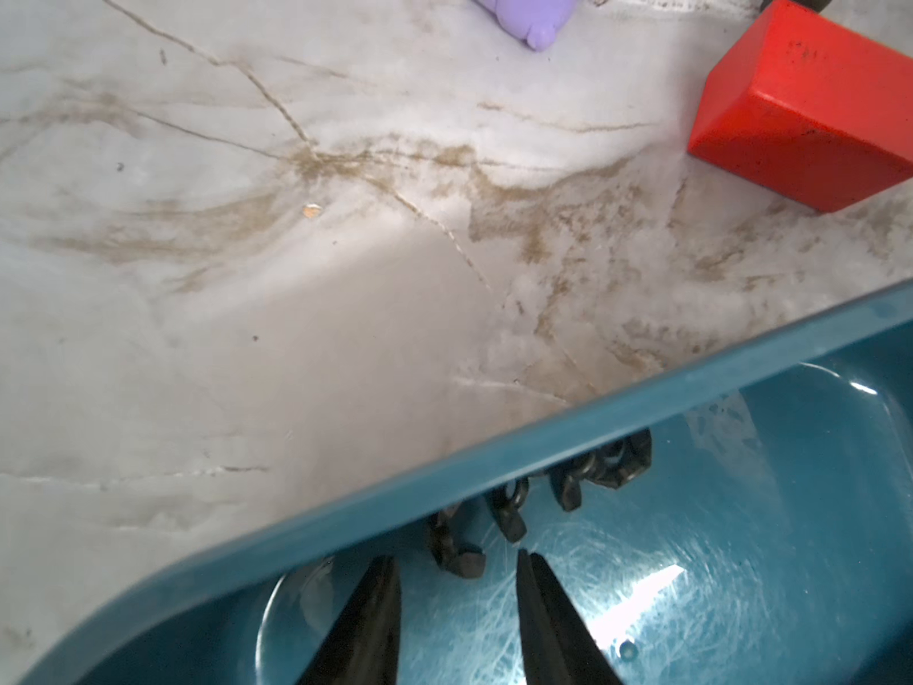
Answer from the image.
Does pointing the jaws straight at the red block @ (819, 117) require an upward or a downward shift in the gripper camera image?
up

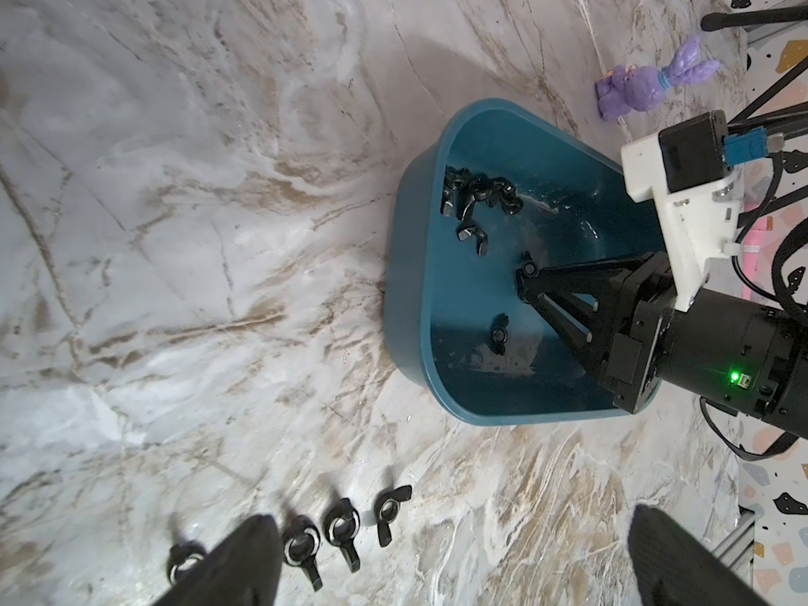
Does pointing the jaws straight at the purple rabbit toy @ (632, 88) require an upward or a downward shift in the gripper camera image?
up

